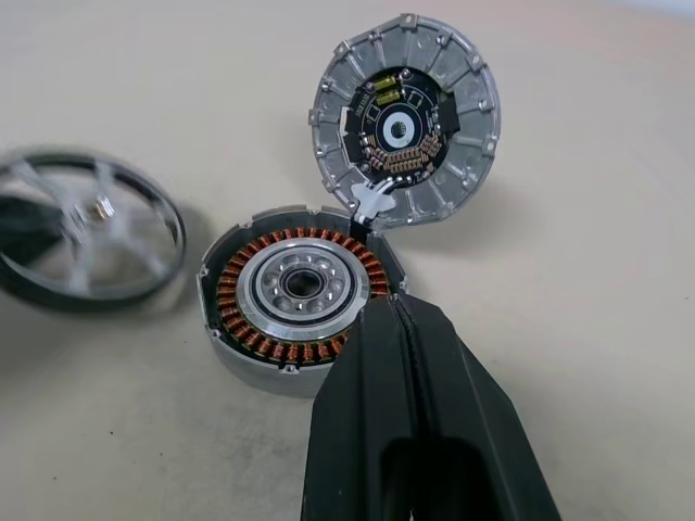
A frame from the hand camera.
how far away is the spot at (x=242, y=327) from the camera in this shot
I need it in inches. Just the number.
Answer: 7
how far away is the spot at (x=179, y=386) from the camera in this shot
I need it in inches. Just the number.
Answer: 7
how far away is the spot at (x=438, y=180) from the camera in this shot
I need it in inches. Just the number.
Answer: 7
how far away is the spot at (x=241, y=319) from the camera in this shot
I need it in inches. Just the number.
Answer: 7
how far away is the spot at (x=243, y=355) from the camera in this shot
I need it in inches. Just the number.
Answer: 6
